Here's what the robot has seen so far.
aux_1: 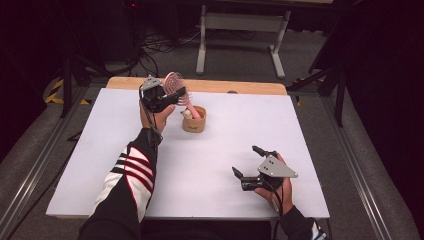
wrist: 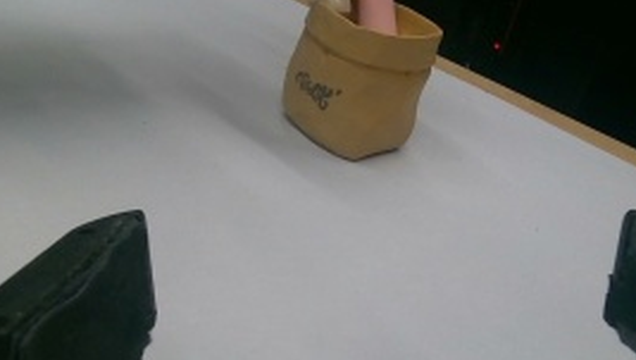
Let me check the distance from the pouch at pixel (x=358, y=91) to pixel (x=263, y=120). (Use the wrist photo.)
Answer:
7.3 cm
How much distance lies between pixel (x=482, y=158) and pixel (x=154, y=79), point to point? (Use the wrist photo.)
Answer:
22.4 cm
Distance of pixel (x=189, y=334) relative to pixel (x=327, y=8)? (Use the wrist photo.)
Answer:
18.3 cm
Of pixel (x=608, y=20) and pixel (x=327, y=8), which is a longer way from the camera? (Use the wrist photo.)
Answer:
pixel (x=608, y=20)
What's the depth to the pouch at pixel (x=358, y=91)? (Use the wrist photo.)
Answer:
28.2 cm
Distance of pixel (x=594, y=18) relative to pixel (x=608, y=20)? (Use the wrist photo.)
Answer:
5.0 cm
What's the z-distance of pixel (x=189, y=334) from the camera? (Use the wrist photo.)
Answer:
17.9 cm
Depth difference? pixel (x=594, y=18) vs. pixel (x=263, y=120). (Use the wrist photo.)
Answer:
126.9 cm
